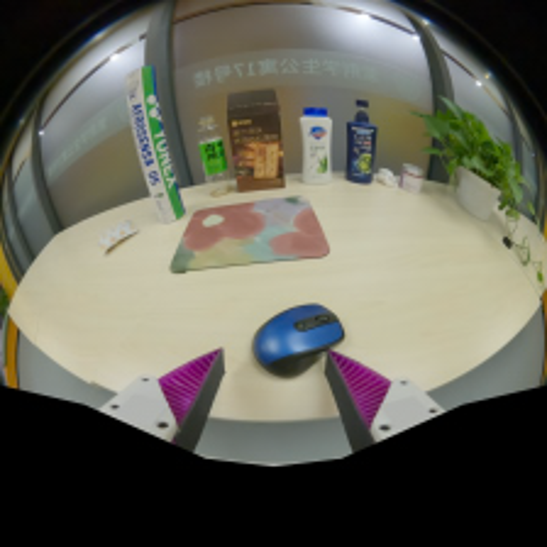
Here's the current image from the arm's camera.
Of the two, the white carton at (x=316, y=142) and the cream table at (x=416, y=269), the farther is the white carton.
The real width of the blue computer mouse at (x=294, y=338) is roughly 5.6 cm.
The camera sees the blue computer mouse at (x=294, y=338) at a depth of 18.3 cm.
